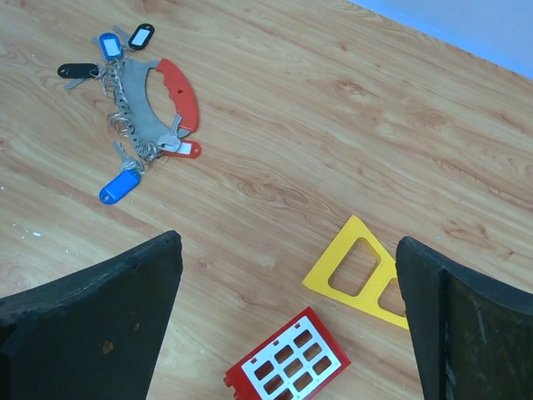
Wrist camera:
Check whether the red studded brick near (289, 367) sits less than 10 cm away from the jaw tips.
No
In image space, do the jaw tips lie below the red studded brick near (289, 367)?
No
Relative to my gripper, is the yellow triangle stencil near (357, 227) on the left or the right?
Right
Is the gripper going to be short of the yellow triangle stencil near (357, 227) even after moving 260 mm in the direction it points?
No
